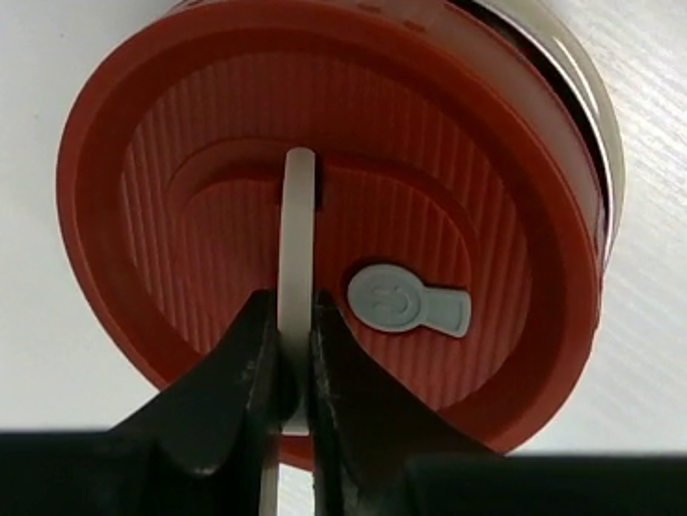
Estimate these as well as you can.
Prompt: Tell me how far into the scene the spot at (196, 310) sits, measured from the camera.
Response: Approx. 6.2 inches

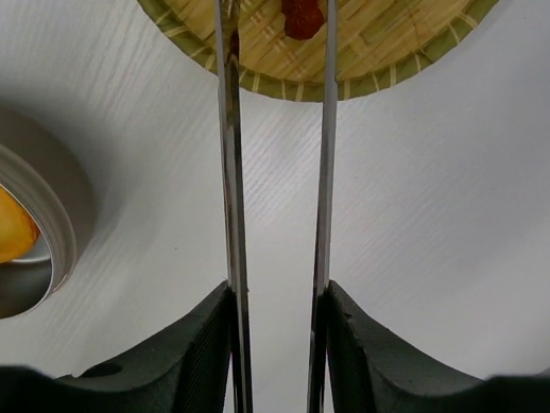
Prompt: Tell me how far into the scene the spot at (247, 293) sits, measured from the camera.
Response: Approx. 11.5 inches

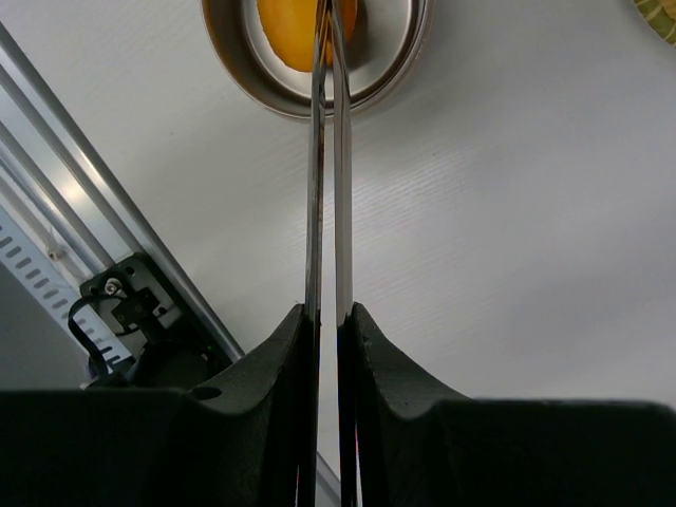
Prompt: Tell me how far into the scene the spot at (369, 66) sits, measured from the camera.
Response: Approx. 9.6 inches

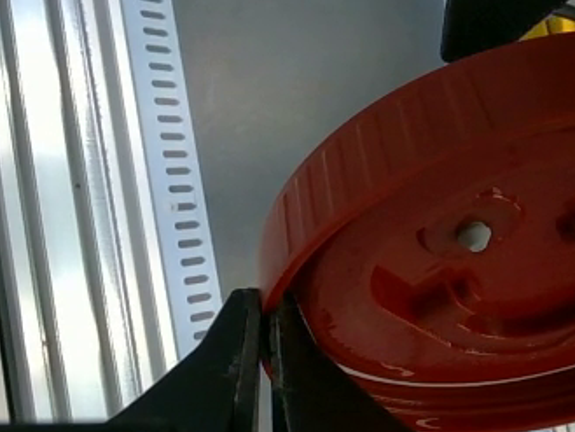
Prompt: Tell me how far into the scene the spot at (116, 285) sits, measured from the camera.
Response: Approx. 14.5 inches

